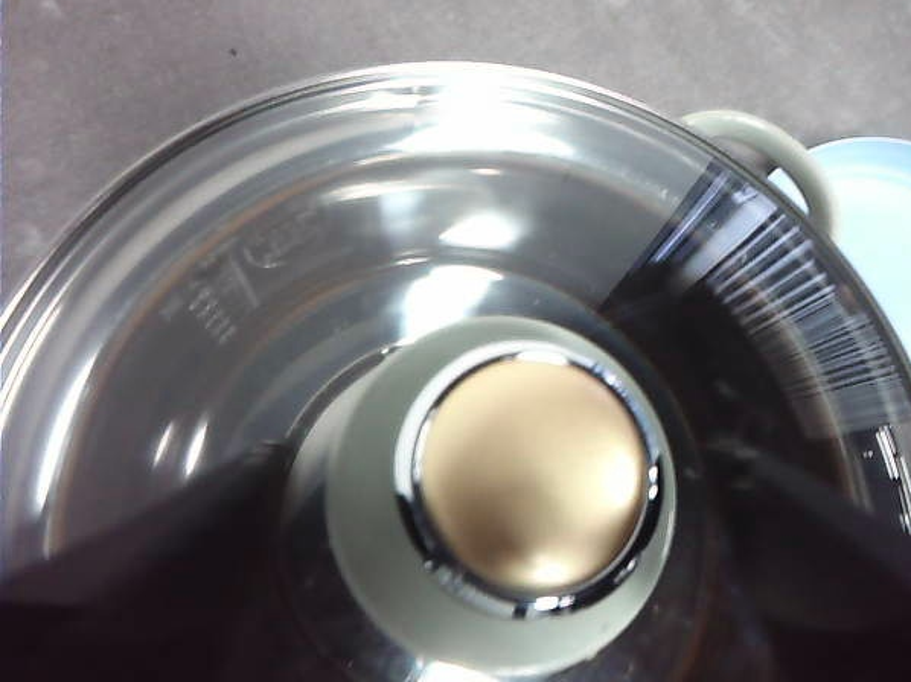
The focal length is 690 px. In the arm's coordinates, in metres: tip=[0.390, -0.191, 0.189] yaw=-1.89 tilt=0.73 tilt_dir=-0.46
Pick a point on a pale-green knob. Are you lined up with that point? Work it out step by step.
Pale-green knob: pixel (526, 483)
Where the gripper would land if lowered vertically: (498, 457)
Offset right in the image: about 0.001 m
Offset up in the image: about -0.008 m
Image right, in the arm's axes = (cos(yaw), sin(yaw)) = (cos(-1.89), sin(-1.89)) = (-0.314, -0.949)
Image up, in the arm's axes = (-sin(yaw), cos(yaw)) = (0.949, -0.314)
Move = offset right * image right + offset up * image up = 0.001 * (-0.314, -0.949) + (-0.008) * (0.949, -0.314) = (-0.008, 0.002) m
Goal = tip + move = (0.390, -0.191) + (-0.008, 0.002) = (0.382, -0.189) m
Length of the move = sqrt((-0.008)^2 + 0.002^2) = 0.008 m
Lined up (within 0.02 m)? 0.008 < 0.02, so yes
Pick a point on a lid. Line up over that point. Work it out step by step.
Lid: pixel (351, 254)
Where the gripper would land if lowered vertically: (498, 457)
Offset right in the image: about -0.036 m
Offset up in the image: about 0.065 m
Image right, in the arm's axes = (cos(yaw), sin(yaw)) = (cos(-1.89), sin(-1.89)) = (-0.314, -0.949)
Image up, in the arm's axes = (-sin(yaw), cos(yaw)) = (0.949, -0.314)
Move = offset right * image right + offset up * image up = -0.036 * (-0.314, -0.949) + 0.065 * (0.949, -0.314) = (0.073, 0.014) m
Goal = tip + move = (0.390, -0.191) + (0.073, 0.014) = (0.463, -0.177) m
Length of the move = sqrt(0.073^2 + 0.014^2) = 0.074 m
Lined up to begin with (within 0.02 m)? 0.074 >= 0.02, so no
